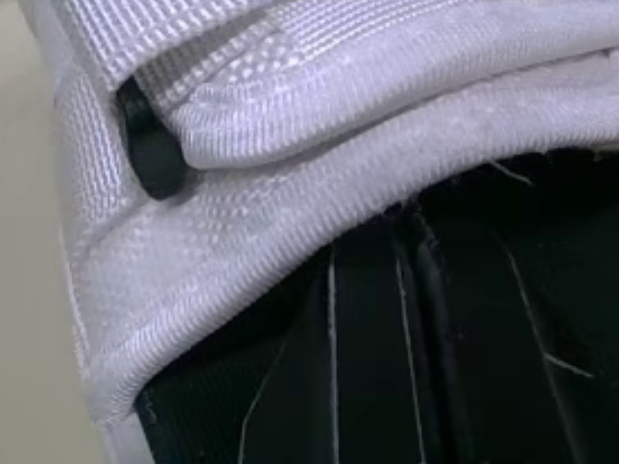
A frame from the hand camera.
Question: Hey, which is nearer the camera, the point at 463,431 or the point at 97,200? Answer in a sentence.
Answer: The nearer one is the point at 463,431.

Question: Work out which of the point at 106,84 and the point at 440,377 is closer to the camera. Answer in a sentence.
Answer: The point at 440,377 is closer.

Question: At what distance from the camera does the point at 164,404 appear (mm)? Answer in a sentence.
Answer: That's 94 mm.

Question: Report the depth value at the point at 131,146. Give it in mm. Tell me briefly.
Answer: Estimated at 88 mm.

